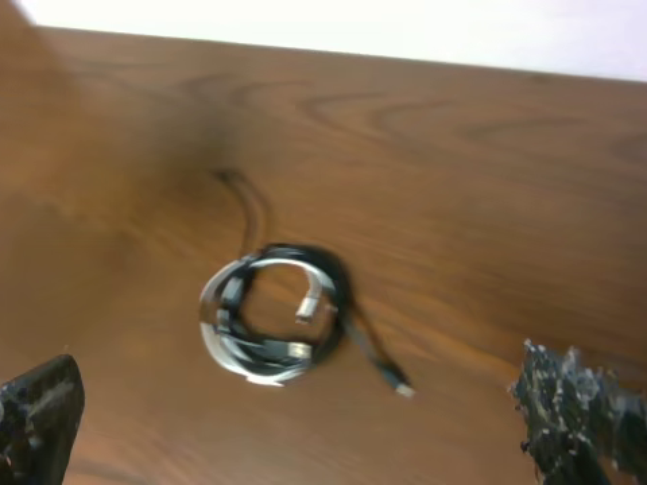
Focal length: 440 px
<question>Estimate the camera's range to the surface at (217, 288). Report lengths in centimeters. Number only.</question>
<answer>42.2</answer>
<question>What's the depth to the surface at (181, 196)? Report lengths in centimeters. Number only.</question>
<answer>50.3</answer>
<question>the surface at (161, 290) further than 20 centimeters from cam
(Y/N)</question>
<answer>Y</answer>
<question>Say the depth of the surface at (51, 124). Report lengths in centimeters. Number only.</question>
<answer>64.0</answer>
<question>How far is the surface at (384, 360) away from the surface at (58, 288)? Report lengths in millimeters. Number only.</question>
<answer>363</answer>
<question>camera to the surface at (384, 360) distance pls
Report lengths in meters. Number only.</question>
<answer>0.359</answer>
